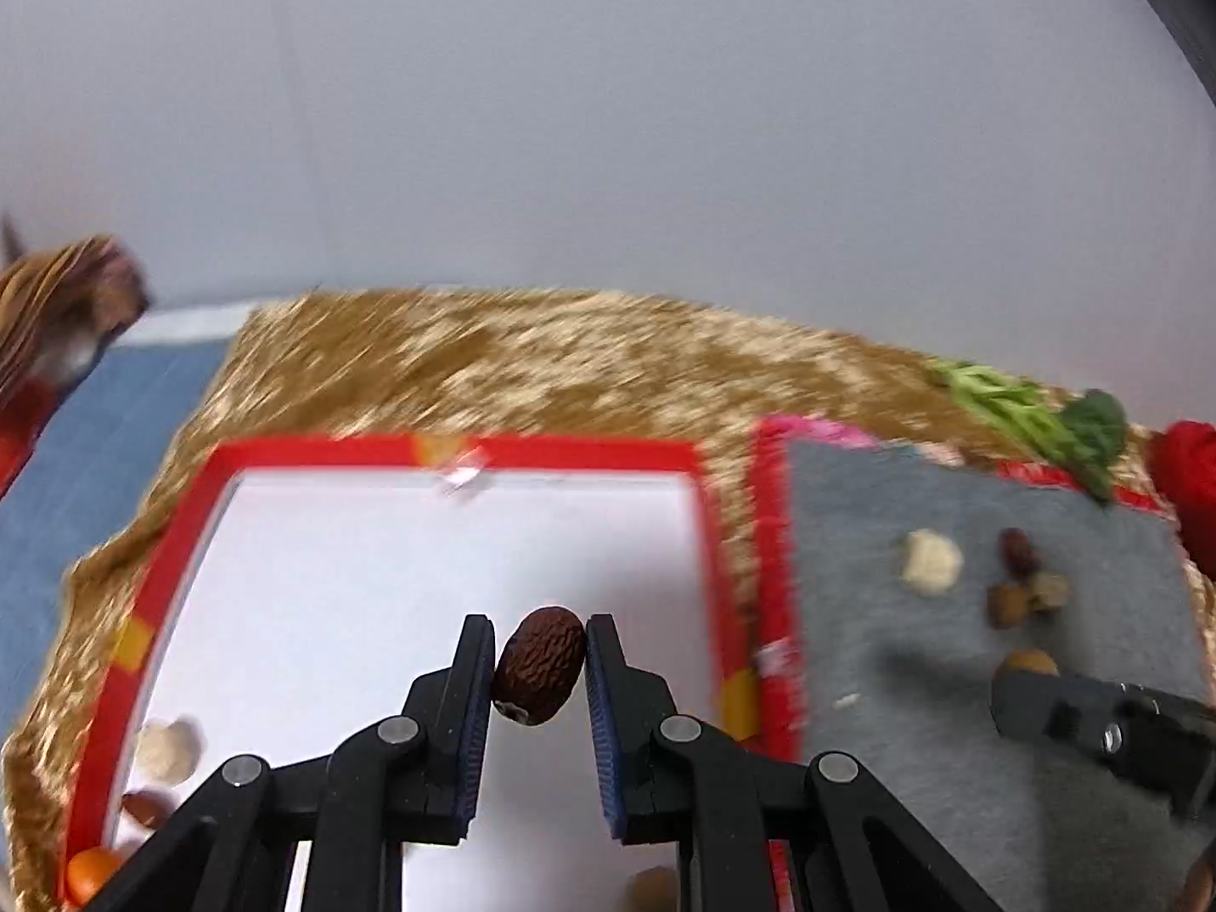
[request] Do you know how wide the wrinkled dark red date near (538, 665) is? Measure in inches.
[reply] 0.7 in
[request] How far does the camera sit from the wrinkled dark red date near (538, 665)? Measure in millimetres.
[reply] 110 mm
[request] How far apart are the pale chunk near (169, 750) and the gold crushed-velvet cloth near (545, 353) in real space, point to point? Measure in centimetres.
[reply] 31.0 cm
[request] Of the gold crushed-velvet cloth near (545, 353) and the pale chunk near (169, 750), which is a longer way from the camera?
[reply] The gold crushed-velvet cloth
